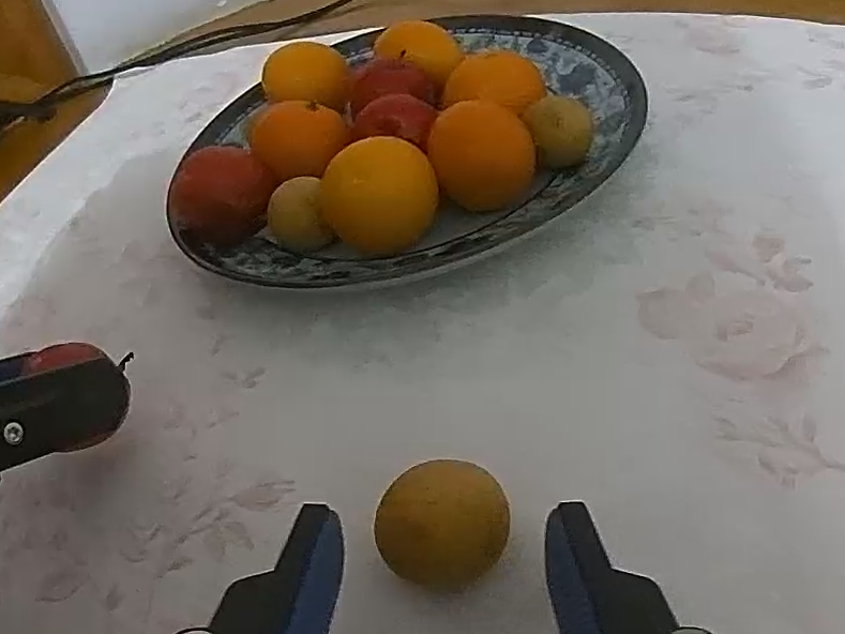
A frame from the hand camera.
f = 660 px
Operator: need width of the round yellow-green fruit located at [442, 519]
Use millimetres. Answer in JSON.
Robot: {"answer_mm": 26}
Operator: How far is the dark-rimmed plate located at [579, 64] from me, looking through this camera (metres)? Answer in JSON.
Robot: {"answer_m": 0.24}
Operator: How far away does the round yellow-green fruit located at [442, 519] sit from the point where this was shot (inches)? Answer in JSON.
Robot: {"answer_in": 5}
